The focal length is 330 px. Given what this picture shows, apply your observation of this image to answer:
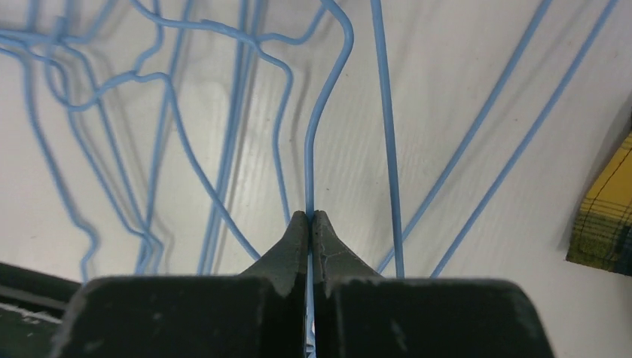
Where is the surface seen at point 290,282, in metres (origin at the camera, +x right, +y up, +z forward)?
(-0.006, -0.023, 0.072)

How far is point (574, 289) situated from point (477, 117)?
143 millimetres

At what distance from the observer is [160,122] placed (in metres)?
0.235

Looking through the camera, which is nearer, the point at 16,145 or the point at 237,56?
the point at 237,56

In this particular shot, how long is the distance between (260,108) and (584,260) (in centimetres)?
23.8

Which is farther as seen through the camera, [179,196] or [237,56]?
[179,196]

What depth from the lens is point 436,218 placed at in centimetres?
22.8

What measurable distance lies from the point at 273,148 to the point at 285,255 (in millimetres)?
146

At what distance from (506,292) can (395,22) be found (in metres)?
0.202

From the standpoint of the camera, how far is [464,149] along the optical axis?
0.703ft

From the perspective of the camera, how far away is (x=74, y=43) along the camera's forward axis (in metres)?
0.228

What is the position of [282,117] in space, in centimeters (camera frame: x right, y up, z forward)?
(-2.3, 4.2, 22.4)

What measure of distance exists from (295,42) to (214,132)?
8.4 centimetres

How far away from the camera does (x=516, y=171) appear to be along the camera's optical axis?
21.4 centimetres

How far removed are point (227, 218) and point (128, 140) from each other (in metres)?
0.094

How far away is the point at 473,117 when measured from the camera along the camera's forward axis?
0.686 feet

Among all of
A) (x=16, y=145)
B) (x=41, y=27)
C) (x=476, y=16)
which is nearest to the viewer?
(x=476, y=16)

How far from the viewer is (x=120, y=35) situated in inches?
8.78

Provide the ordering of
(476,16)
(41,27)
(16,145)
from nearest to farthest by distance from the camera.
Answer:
1. (476,16)
2. (41,27)
3. (16,145)

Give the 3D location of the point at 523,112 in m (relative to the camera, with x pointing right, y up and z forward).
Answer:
(0.131, 0.042, 0.205)

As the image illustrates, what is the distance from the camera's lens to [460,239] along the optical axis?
22.9cm

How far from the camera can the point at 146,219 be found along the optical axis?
0.838 ft

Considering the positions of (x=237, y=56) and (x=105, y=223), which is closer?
(x=237, y=56)
